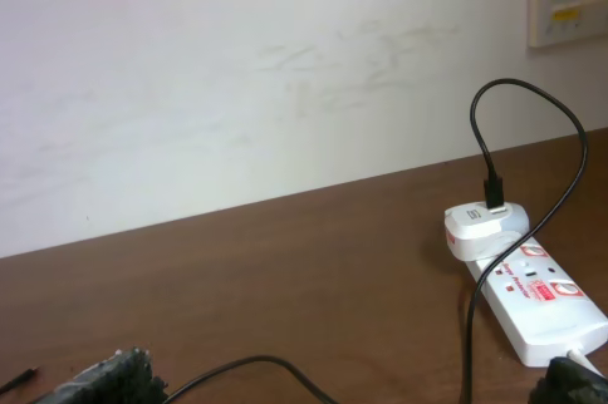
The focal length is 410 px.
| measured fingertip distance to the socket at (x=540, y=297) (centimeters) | 25.6 |
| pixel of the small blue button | no small blue button in this image |
